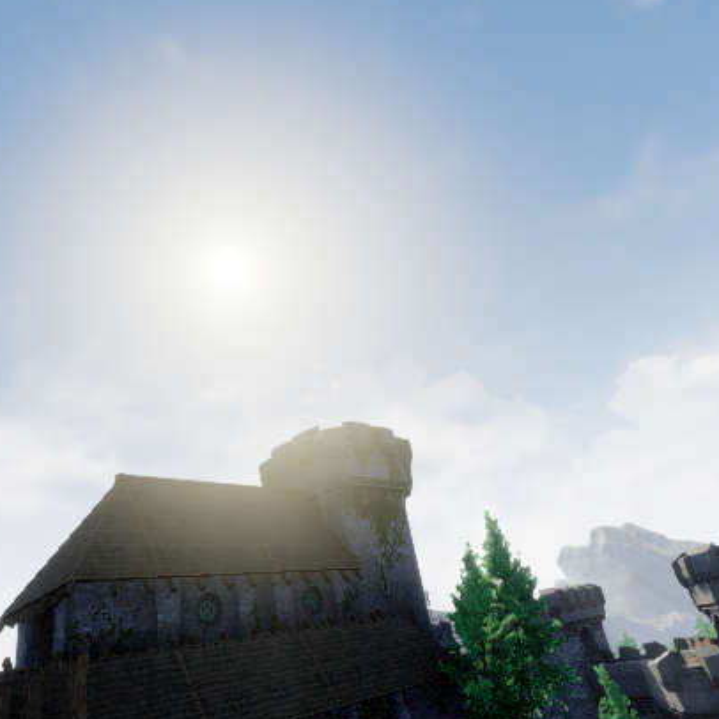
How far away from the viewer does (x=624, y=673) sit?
46670mm

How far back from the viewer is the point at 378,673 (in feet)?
82.7

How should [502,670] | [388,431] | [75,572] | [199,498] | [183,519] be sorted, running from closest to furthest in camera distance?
[75,572], [502,670], [183,519], [199,498], [388,431]

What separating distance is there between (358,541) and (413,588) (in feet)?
16.5

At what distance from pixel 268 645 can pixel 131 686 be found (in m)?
6.11

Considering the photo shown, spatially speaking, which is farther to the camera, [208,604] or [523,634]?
[523,634]

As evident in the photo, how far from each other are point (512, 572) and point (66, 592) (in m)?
23.1

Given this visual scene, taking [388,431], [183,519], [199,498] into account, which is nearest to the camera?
[183,519]

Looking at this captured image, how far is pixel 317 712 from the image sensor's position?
21.5 meters

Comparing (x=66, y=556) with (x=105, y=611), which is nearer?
(x=105, y=611)

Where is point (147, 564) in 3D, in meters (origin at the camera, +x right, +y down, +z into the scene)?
(-8.68, 8.69, 23.11)

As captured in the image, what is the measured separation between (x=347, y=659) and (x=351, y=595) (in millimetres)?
5240

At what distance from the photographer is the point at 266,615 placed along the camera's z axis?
26.0 meters

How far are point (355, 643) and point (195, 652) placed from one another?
26.8 ft

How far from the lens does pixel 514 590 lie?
30.2 m

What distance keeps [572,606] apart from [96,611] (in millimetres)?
45395

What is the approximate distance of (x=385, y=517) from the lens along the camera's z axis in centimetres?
3517

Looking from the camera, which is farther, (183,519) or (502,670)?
(183,519)

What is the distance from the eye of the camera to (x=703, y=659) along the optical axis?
34.4 m

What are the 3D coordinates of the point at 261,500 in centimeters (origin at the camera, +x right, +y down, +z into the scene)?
(-556, 840, 3194)

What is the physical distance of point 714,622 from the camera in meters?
38.6

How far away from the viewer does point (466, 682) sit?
26069 mm

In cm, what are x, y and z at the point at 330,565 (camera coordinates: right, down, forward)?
(-154, 1132, 2966)
